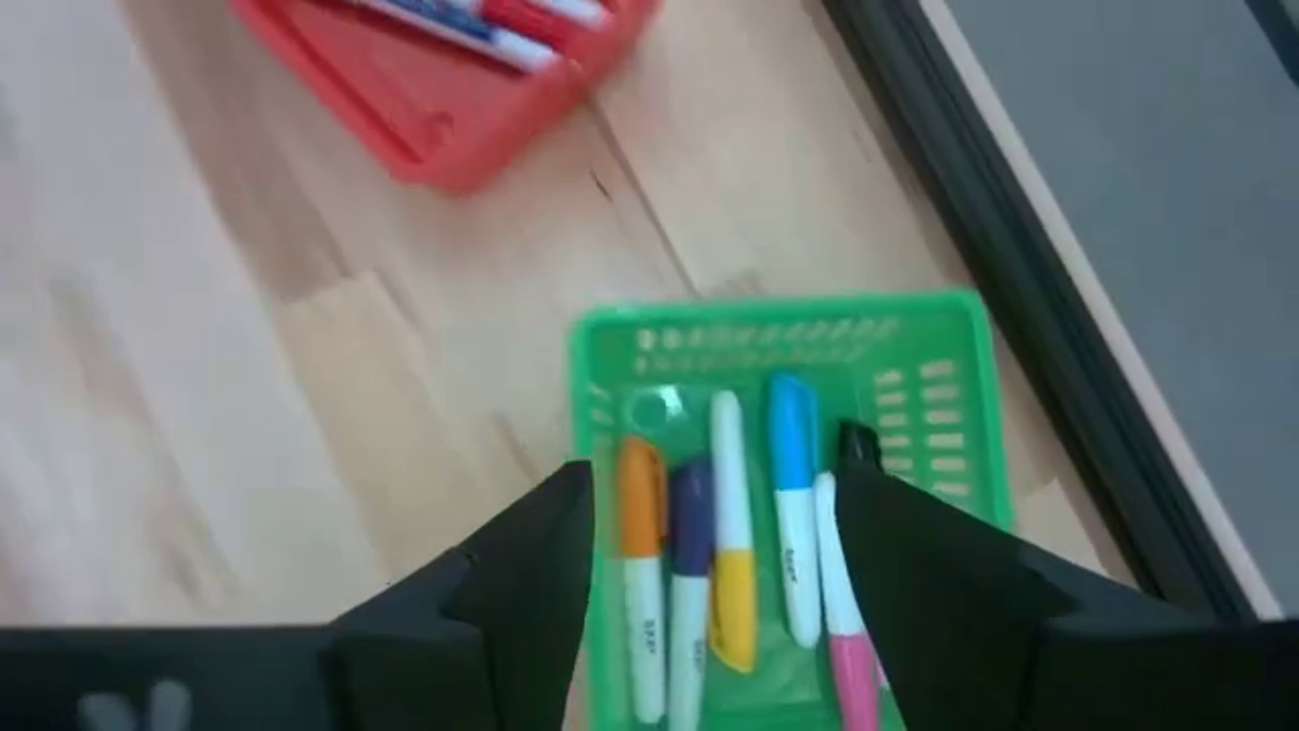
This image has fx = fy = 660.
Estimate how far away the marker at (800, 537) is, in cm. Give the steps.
True size ≈ 8.7 cm
Opposite edges: (790, 376), (807, 647)
Apparent size = sqrt((807 - 790)^2 + (647 - 376)^2) = 272 px
Distance = focal length * true size / apparent size = 660 * 8.7 / 272 = 21.1 cm
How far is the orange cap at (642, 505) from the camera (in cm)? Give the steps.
True size ≈ 3.6 cm
Opposite edges: (642, 439), (642, 555)
Apparent size = 555 - 439 = 116 px
Distance = focal length * true size / apparent size = 660 * 3.6 / 116 = 20.5 cm
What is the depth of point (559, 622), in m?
0.08
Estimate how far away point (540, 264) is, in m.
0.23
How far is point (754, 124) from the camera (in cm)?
23.8
